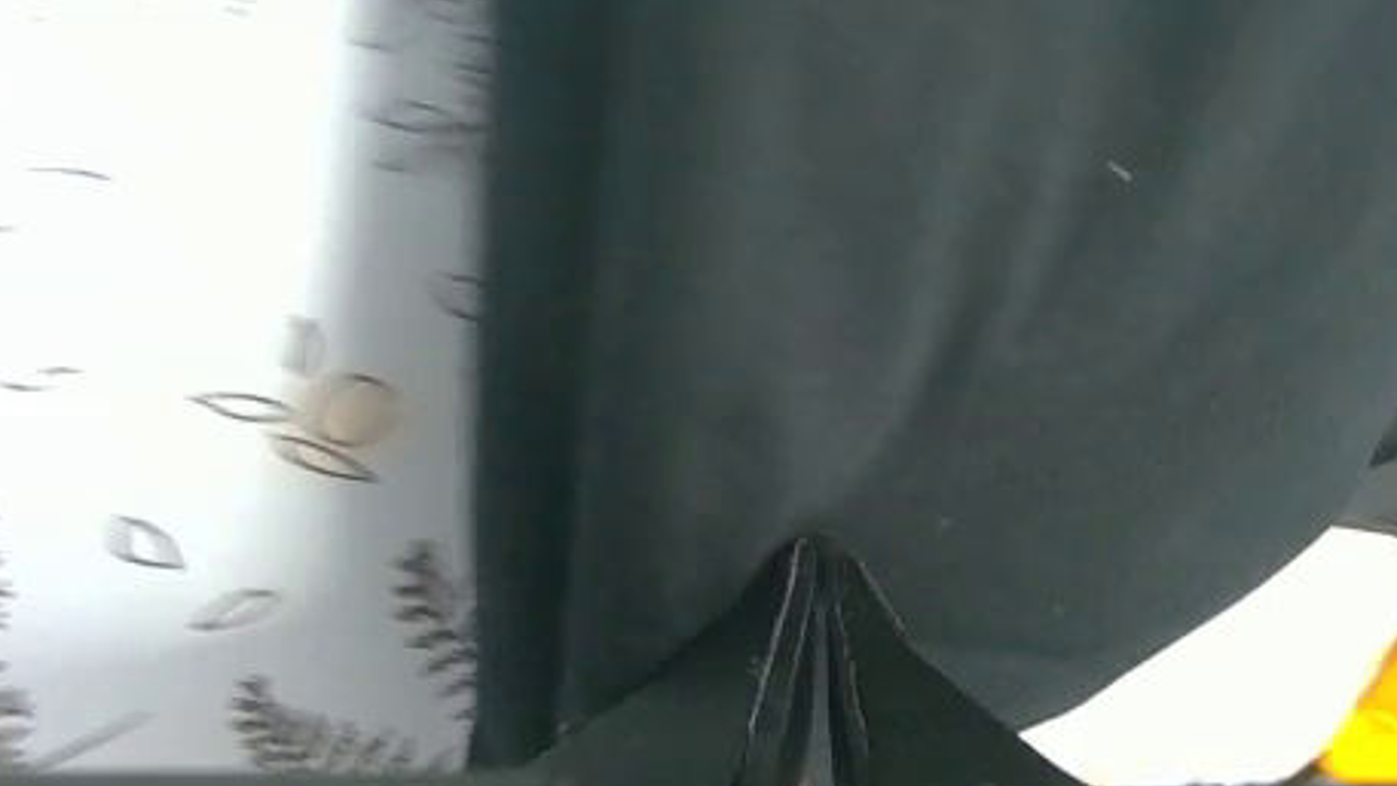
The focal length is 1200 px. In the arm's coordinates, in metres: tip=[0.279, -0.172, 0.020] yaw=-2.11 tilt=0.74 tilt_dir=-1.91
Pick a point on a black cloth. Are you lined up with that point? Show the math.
Black cloth: pixel (1043, 87)
Where the gripper would land, going straight down: (808, 572)
Error right in the image ~ 0.038 m
Error up in the image ~ 0.051 m
Image right, in the arm's axes = (cos(yaw), sin(yaw)) = (cos(-2.11), sin(-2.11)) = (-0.513, -0.858)
Image up, in the arm's axes = (-sin(yaw), cos(yaw)) = (0.858, -0.513)
Move = error right * image right + error up * image up = 0.038 * (-0.513, -0.858) + 0.051 * (0.858, -0.513) = (0.024, -0.059) m
New position = tip + move = (0.279, -0.172) + (0.024, -0.059) = (0.303, -0.231) m
Length of the move = sqrt(0.024**2 + (-0.059)**2) = 0.064 m
Lined up (within 0.02 m)? 0.064 >= 0.02, so no
